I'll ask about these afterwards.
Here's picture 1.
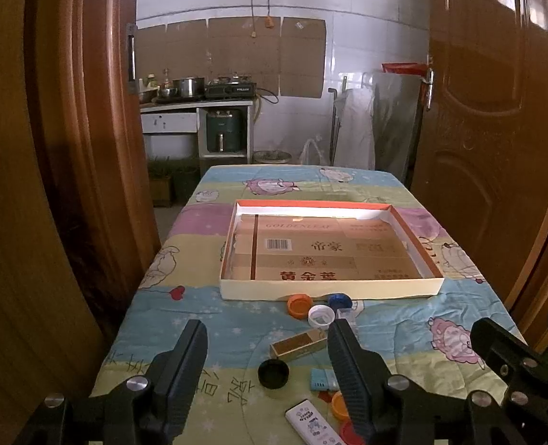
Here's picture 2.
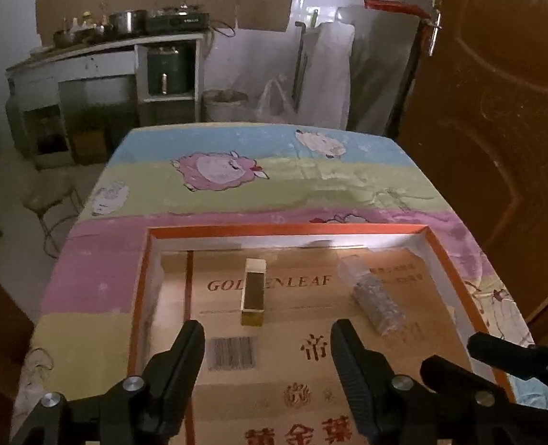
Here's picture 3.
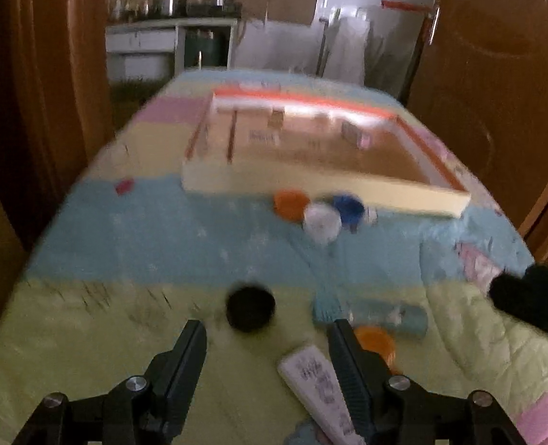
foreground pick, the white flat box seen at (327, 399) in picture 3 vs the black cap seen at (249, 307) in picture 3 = The white flat box
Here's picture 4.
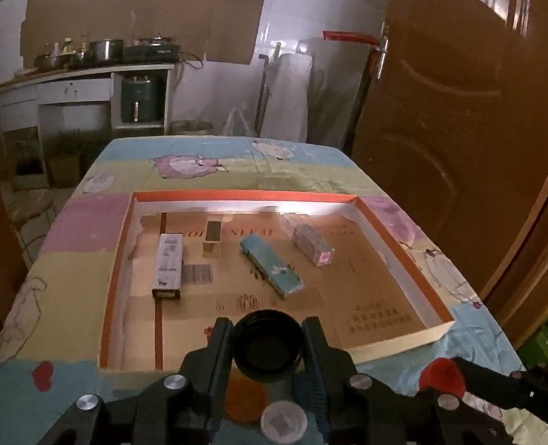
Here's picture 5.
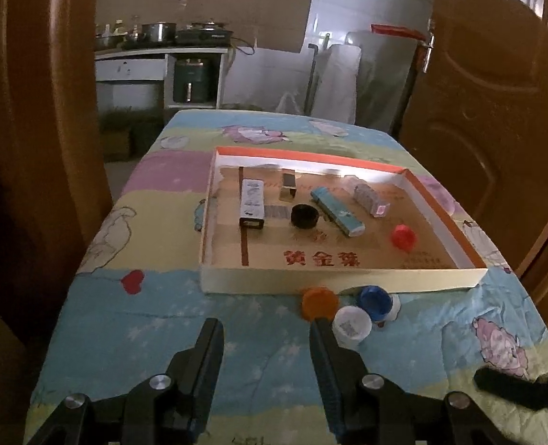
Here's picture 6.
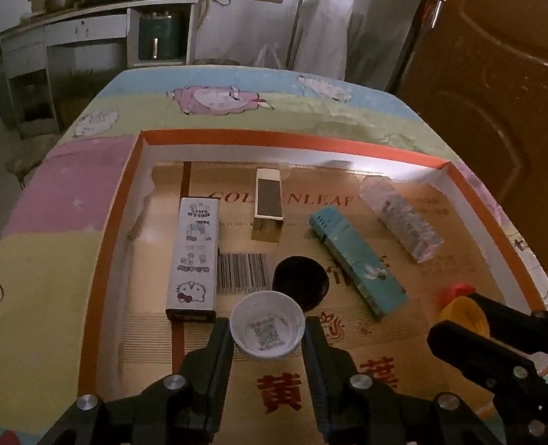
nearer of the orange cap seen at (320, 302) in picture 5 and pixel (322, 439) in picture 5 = Pixel (322, 439) in picture 5
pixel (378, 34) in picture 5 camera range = 144 centimetres
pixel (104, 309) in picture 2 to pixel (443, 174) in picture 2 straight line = 92 centimetres
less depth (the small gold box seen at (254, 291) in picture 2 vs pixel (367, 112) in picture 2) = The small gold box seen at (254, 291) in picture 2
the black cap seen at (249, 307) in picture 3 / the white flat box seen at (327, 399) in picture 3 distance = 7 centimetres
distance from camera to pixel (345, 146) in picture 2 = 51 centimetres
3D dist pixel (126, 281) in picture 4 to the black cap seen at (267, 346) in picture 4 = 18 centimetres
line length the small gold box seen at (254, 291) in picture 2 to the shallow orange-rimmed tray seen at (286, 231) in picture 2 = 8 centimetres
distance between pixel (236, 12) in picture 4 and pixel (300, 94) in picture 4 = 94 centimetres
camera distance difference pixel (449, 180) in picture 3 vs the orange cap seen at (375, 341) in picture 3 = 16 centimetres
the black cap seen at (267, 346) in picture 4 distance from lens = 11 centimetres
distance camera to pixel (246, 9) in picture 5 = 167 centimetres
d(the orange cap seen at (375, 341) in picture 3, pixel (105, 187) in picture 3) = 26 centimetres
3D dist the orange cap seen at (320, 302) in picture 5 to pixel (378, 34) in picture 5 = 183 centimetres
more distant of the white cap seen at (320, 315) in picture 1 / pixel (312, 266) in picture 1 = Pixel (312, 266) in picture 1
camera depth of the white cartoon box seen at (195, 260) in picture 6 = 15 centimetres
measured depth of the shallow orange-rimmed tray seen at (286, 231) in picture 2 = 28 centimetres
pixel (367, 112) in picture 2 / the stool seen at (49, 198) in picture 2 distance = 154 centimetres
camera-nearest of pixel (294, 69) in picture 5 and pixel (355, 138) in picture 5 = Pixel (355, 138) in picture 5
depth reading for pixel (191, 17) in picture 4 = 160 centimetres
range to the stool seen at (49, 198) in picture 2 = 90 centimetres
